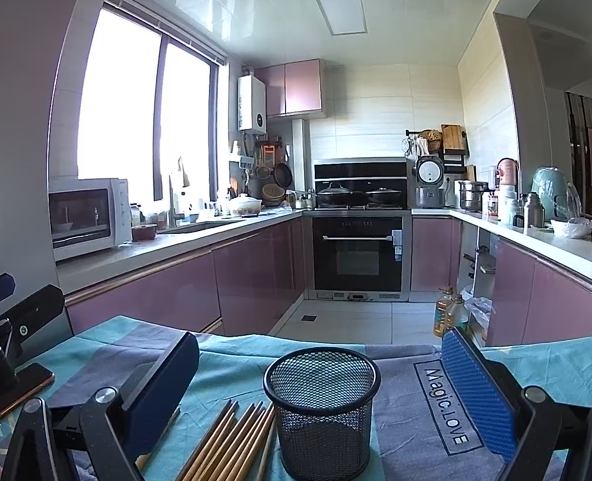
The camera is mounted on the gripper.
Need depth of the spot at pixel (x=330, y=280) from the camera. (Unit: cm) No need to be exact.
253 cm
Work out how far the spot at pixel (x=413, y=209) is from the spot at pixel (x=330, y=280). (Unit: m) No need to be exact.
0.92 m
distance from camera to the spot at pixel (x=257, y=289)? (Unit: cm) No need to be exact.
169 cm
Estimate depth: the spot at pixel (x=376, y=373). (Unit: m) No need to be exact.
0.20 m
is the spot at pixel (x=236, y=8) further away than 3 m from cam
no
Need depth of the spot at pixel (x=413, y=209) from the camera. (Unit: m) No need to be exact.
2.28 m
